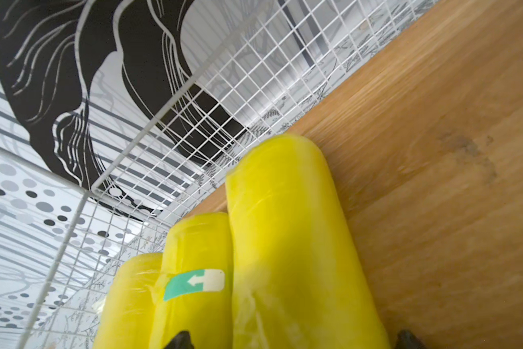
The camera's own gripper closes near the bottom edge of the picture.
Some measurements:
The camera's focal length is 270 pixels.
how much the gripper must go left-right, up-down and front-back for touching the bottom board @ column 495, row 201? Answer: 75 mm to the right, then 40 mm up, then 26 mm forward
